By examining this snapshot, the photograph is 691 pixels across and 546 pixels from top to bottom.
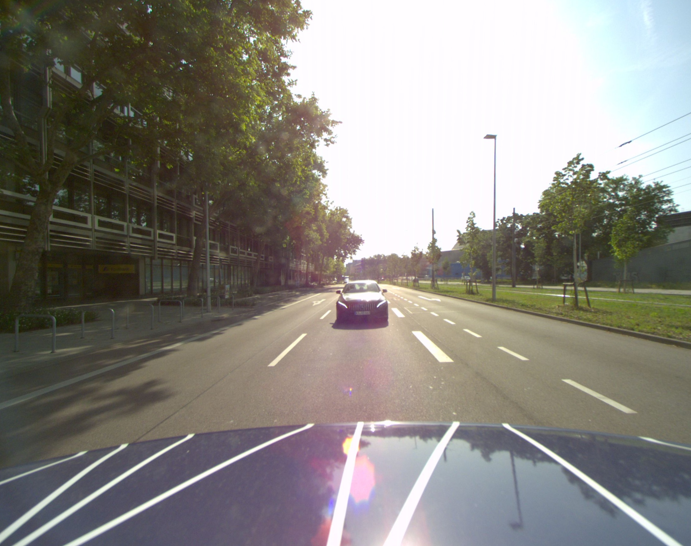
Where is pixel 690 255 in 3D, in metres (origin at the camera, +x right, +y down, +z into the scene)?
(41.24, -2.03, 31.46)

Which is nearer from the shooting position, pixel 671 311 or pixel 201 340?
pixel 201 340

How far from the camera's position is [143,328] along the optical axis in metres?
10.7

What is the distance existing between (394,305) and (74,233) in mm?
18116

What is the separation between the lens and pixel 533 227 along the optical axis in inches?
2297

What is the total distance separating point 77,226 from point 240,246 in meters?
20.9

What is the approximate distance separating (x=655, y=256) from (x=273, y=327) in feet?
169

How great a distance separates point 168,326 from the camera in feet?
36.6

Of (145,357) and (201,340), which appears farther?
(201,340)

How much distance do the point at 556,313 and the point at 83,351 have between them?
14.4 meters

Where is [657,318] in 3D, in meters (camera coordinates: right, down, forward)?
(9.34, 1.35, 7.89)

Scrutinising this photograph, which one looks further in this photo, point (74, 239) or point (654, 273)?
point (654, 273)

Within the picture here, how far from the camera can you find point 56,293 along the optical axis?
20.7 meters

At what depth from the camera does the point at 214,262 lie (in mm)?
31088

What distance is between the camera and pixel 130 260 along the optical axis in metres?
22.3

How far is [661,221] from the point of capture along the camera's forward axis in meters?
48.6

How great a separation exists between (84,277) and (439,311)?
972 inches

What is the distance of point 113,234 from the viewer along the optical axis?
20.2m

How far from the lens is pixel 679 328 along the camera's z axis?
6.85 m

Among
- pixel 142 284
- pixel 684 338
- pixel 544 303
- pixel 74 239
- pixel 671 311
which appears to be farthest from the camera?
pixel 142 284

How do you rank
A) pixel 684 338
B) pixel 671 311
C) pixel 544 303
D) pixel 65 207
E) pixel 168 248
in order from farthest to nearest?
pixel 168 248 > pixel 65 207 > pixel 544 303 > pixel 671 311 > pixel 684 338

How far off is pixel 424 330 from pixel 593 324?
4633 mm

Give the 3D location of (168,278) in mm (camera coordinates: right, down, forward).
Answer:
(-16247, 595, 27124)
